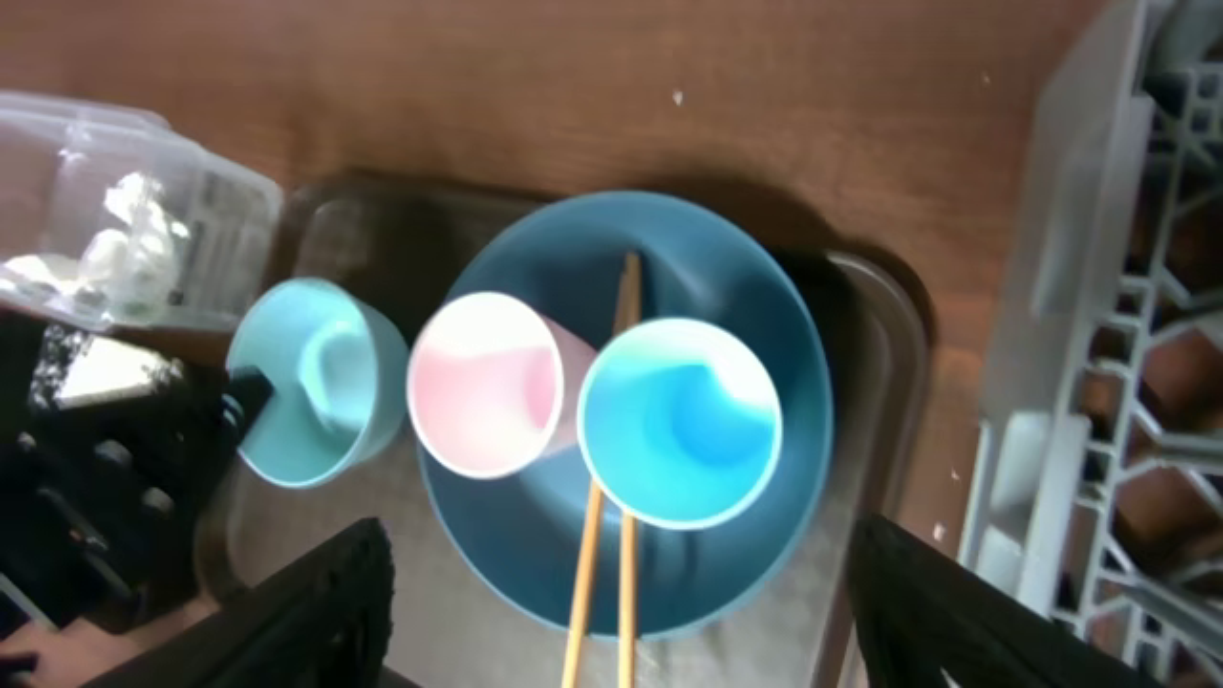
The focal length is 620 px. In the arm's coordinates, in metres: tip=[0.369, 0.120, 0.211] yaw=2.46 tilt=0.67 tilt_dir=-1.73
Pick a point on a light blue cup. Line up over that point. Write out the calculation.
Light blue cup: at (320, 343)
Where the gripper would land: (747, 492)
Error right in the picture ≈ -0.288 m
Error up in the picture ≈ 0.075 m
Picture right, in the arm's axes = (cos(yaw), sin(yaw)) = (cos(2.46), sin(2.46)) = (-0.777, 0.630)
Picture up, in the arm's axes = (-sin(yaw), cos(yaw)) = (-0.630, -0.777)
Move = error right * picture right + error up * picture up = -0.288 * (-0.777, 0.630) + 0.075 * (-0.630, -0.777) = (0.177, -0.240) m
Target = tip + move = (0.369, 0.120) + (0.177, -0.240) = (0.546, -0.120) m
Length of the move = sqrt(0.177^2 + (-0.240)^2) = 0.298 m
Lined up before moving (within 0.02 m)? 0.298 >= 0.02, so no
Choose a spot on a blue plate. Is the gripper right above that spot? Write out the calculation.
Blue plate: at (555, 258)
Where the gripper would land: (747, 492)
Error right in the picture ≈ -0.107 m
Error up in the picture ≈ 0.110 m
Picture right, in the arm's axes = (cos(yaw), sin(yaw)) = (cos(2.46), sin(2.46)) = (-0.777, 0.630)
Picture up, in the arm's axes = (-sin(yaw), cos(yaw)) = (-0.630, -0.777)
Move = error right * picture right + error up * picture up = -0.107 * (-0.777, 0.630) + 0.110 * (-0.630, -0.777) = (0.014, -0.153) m
Target = tip + move = (0.369, 0.120) + (0.014, -0.153) = (0.383, -0.033) m
Length of the move = sqrt(0.014^2 + (-0.153)^2) = 0.154 m
Lined up (within 0.02 m)? 0.154 >= 0.02, so no
